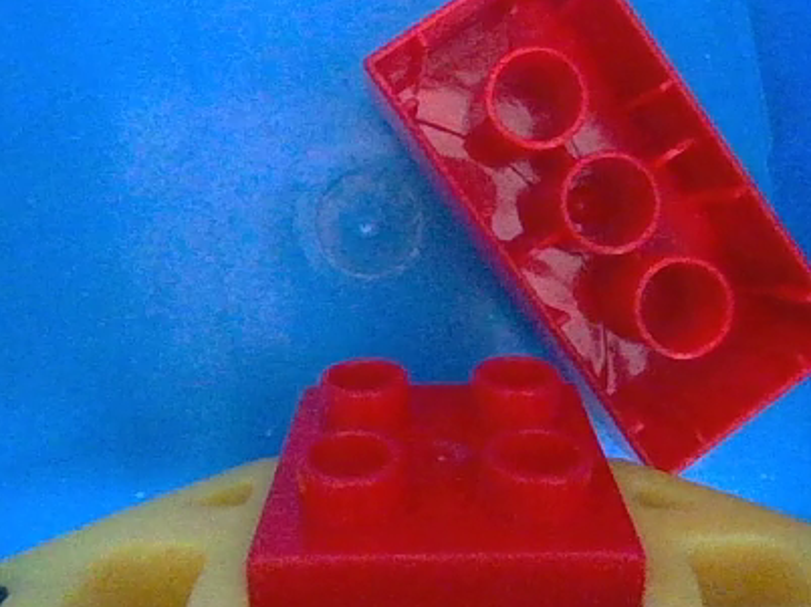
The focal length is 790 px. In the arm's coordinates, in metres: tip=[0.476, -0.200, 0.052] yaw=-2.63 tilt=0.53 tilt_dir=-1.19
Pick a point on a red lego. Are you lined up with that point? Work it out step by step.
Red lego: at (448, 545)
Spot straight below the gripper: (440, 506)
Offset right in the image ≈ -0.002 m
Offset up in the image ≈ 0.007 m (as if seen from straight overhead; perspective puts the point's pixel below the landing spot)
Image right, in the arm's axes = (cos(yaw), sin(yaw)) = (cos(-2.63), sin(-2.63)) = (-0.872, -0.490)
Image up, in the arm's axes = (-sin(yaw), cos(yaw)) = (0.490, -0.872)
Move = offset right * image right + offset up * image up = -0.002 * (-0.872, -0.490) + 0.007 * (0.490, -0.872) = (0.005, -0.005) m
Target = tip + move = (0.476, -0.200) + (0.005, -0.005) = (0.481, -0.205) m
Length of the move = sqrt(0.005^2 + (-0.005)^2) = 0.007 m
Lined up (within 0.02 m)? 0.007 < 0.02, so yes
